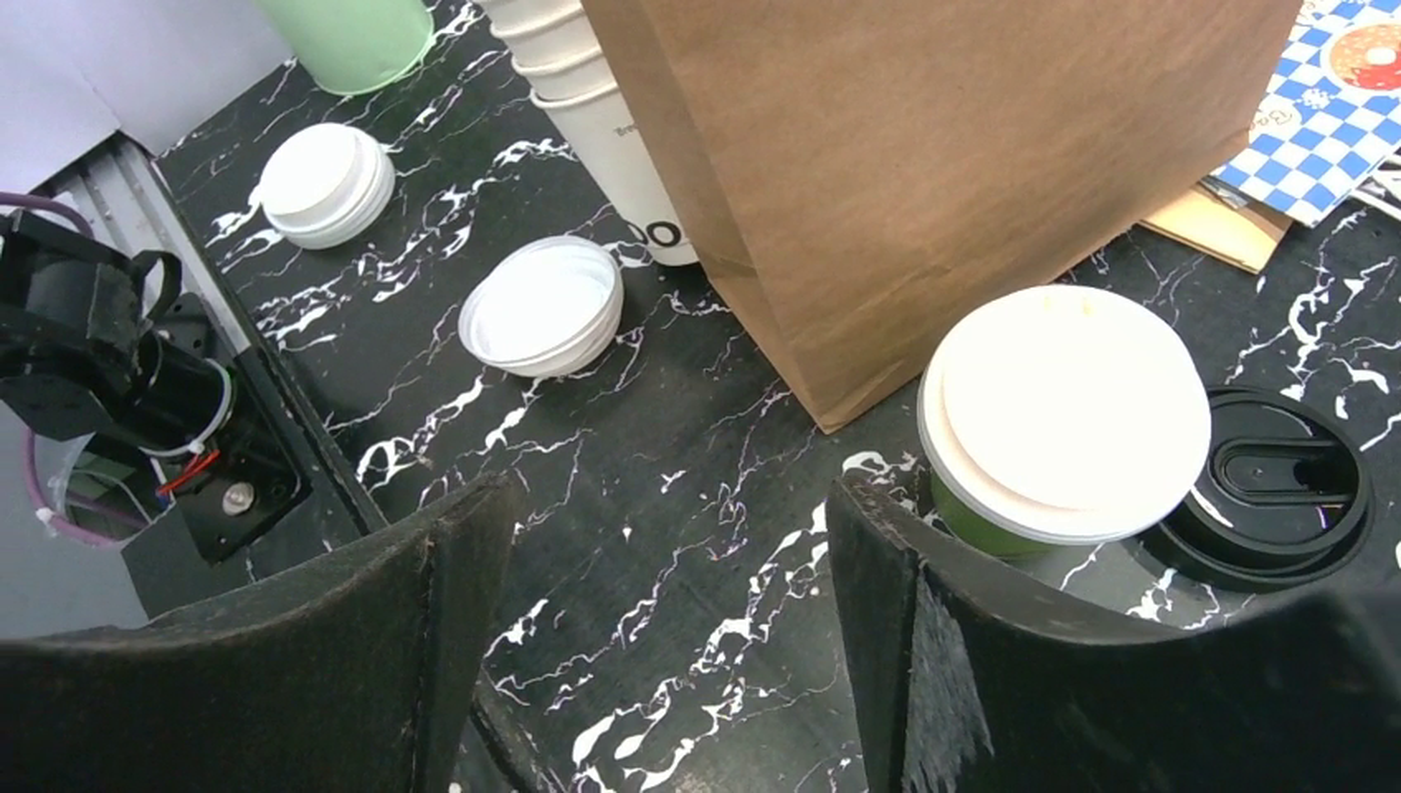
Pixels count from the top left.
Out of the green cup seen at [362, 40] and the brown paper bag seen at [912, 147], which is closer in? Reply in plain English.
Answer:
The closer one is the brown paper bag.
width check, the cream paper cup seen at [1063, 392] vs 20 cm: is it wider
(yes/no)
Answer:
no
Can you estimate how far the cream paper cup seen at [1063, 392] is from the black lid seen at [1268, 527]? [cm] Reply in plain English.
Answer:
Somewhere around 13.2 cm.
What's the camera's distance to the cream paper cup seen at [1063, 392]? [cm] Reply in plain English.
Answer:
Depth: 23.3 cm.
